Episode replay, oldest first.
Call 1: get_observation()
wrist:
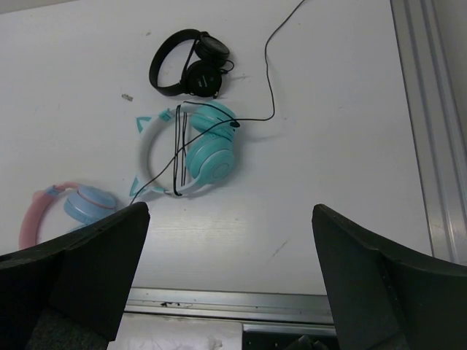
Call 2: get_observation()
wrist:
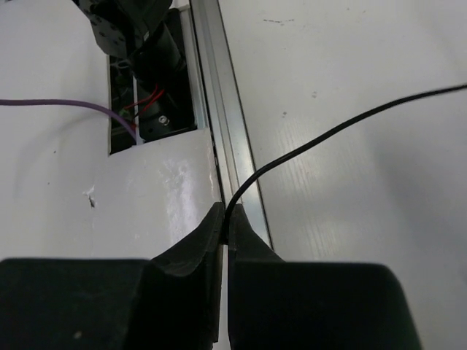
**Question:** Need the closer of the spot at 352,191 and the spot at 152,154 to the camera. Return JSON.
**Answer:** {"answer": "spot at 352,191"}

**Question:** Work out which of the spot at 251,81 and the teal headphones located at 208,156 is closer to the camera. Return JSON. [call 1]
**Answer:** {"answer": "teal headphones located at 208,156"}

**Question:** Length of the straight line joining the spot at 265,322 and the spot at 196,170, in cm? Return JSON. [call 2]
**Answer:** {"answer_cm": 28.9}

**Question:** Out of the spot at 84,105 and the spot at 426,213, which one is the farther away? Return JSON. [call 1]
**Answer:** {"answer": "spot at 84,105"}

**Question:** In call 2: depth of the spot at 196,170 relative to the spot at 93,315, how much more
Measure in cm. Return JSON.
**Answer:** {"answer_cm": 28.3}

